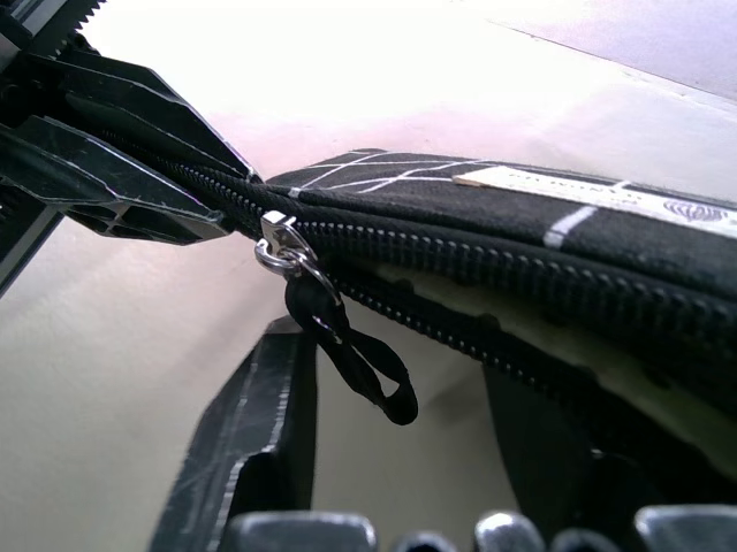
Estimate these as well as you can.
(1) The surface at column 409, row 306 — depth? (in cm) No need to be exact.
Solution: The surface at column 409, row 306 sits about 7 centimeters away.
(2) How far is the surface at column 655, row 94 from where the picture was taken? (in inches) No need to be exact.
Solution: It's roughly 7 inches from the lens.
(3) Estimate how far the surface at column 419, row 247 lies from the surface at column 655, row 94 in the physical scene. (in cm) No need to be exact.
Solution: It's about 18 centimeters.
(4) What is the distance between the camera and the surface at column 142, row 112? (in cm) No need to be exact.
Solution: It's 10 centimeters away.
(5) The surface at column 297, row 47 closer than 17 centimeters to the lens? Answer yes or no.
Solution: No
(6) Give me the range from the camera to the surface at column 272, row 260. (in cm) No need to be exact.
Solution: Depth: 8 centimeters.
